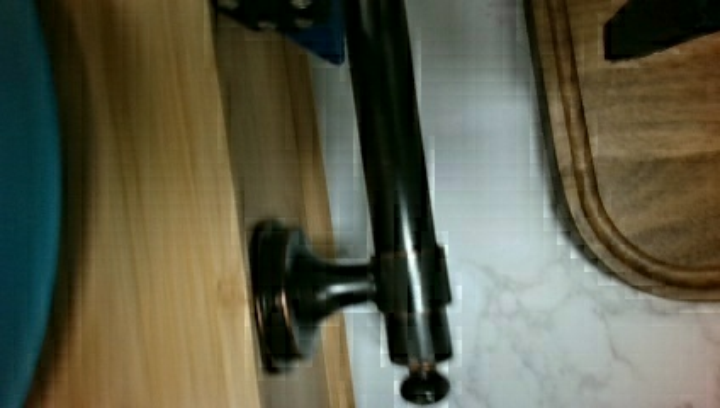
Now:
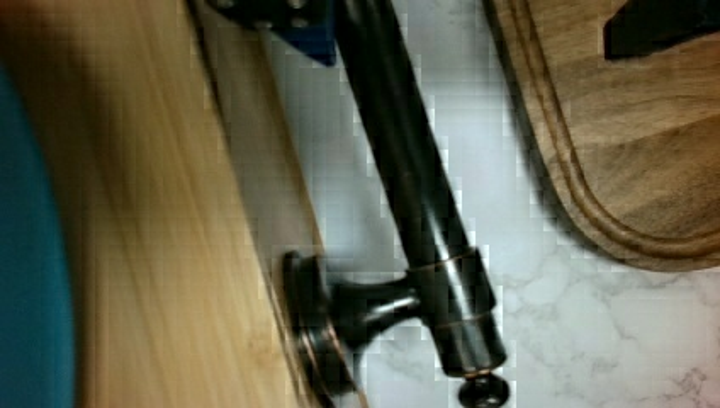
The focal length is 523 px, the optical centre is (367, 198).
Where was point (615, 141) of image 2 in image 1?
[635, 158]
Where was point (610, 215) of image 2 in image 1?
[619, 231]
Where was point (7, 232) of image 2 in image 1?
[15, 147]
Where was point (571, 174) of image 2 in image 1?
[585, 184]
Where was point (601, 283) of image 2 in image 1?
[603, 299]
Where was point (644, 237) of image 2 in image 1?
[650, 259]
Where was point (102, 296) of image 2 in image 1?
[96, 221]
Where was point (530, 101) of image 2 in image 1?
[554, 104]
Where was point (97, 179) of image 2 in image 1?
[106, 115]
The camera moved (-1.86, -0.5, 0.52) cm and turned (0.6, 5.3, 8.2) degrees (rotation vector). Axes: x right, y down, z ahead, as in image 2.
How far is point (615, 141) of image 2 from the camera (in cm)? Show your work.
Match in image 1: (635, 158)
Lens distortion: small
With the camera's turn undone = (635, 158) rotated by (-0.6, -5.3, -8.2) degrees = (569, 132)
Disparity in x = 569 - 615 = -46 px
Pixels from centre = 569 - 367 = 202 px
Depth = (focal length * move right - pixels from centre * move ahead) / disparity = (523 * (-1.86) - 202 * 0.52) / (-46) = (-972.78 - 105.04) / (-46) = -1077.82 / (-46) = 23.4 cm
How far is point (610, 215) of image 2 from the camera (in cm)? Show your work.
Match in image 1: (619, 231)
Lens distortion: small
With the camera's turn undone = (619, 231) rotated by (-0.6, -5.3, -8.2) degrees = (564, 204)
Disparity in x = 564 - 610 = -46 px
Pixels from centre = 564 - 367 = 197 px
Depth = (focal length * move right - pixels from centre * move ahead) / disparity = (523 * (-1.86) - 197 * 0.52) / (-46) = (-972.78 - 102.44) / (-46) = -1075.22 / (-46) = 23.4 cm
